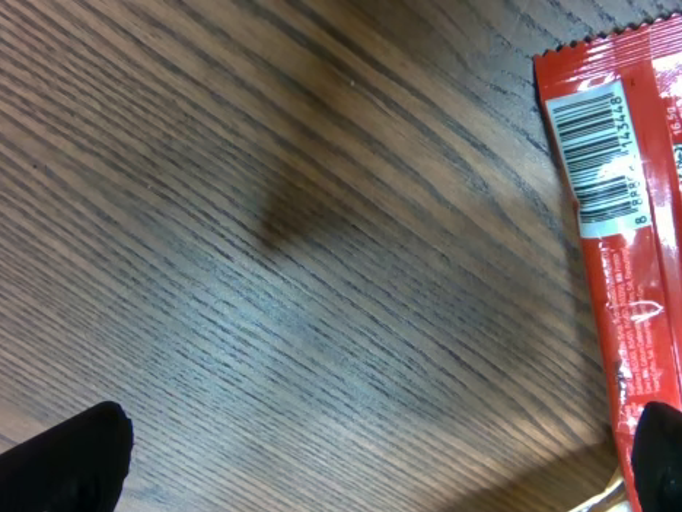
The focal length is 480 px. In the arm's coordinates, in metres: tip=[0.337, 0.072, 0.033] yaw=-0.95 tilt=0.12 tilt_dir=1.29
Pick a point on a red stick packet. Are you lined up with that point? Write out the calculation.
Red stick packet: pixel (624, 86)
Where the gripper would land: (383, 331)
Error right in the image ≈ 0.052 m
Error up in the image ≈ 0.065 m
Image right, in the arm's axes = (cos(yaw), sin(yaw)) = (cos(-0.95), sin(-0.95)) = (0.582, -0.813)
Image up, in the arm's axes = (-sin(yaw), cos(yaw)) = (0.813, 0.582)
Move = error right × image right + error up × image up = 0.052 × (0.582, -0.813) + 0.065 × (0.813, 0.582) = (0.083, -0.004) m
Target = tip + move = (0.337, 0.072) + (0.083, -0.004) = (0.420, 0.068) m
Length of the move = √(0.083² + (-0.004)²) = 0.083 m
Lined up (within 0.02 m)? 0.083 ≥ 0.02, so no
